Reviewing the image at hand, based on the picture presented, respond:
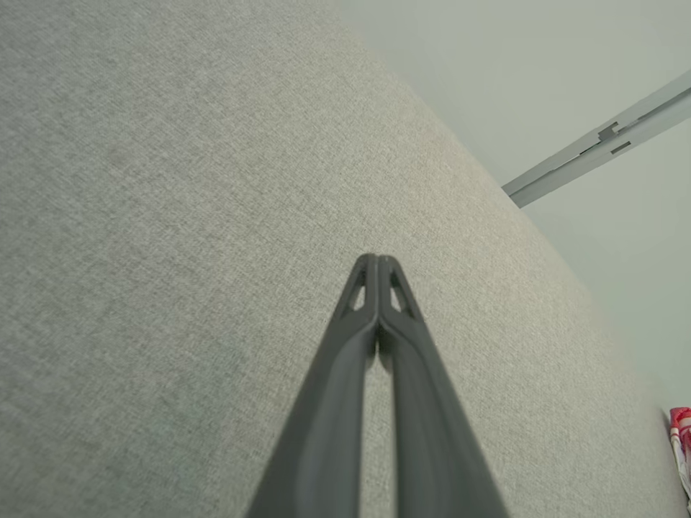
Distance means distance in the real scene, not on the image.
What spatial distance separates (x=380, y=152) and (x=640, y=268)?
804mm

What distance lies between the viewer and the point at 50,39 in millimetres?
142

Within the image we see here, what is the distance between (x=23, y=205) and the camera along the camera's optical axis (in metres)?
0.116

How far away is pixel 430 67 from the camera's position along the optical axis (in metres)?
0.610

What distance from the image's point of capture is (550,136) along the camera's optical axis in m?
0.623

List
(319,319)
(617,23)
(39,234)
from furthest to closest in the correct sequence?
(617,23), (319,319), (39,234)

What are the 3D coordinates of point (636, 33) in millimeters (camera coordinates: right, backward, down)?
(447, -485, -347)

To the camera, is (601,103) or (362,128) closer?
(362,128)

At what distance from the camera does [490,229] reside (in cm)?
31.4

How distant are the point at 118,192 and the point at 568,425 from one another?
0.318 metres

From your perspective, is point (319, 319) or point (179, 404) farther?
point (319, 319)

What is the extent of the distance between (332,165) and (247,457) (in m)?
0.156

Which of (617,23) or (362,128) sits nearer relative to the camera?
(362,128)

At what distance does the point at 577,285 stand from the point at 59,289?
504 mm

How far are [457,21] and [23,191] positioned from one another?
641mm

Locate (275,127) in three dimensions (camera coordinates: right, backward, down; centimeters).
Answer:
(-4.0, -19.8, -7.4)

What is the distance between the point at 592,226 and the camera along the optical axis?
0.714 metres

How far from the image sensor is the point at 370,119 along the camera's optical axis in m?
0.264

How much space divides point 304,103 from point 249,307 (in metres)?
0.142

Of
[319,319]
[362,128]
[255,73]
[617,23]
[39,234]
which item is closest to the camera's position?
[39,234]

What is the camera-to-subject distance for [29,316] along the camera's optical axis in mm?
108

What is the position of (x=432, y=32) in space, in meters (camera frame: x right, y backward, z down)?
(0.148, -0.572, -0.387)

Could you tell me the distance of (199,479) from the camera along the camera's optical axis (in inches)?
4.70
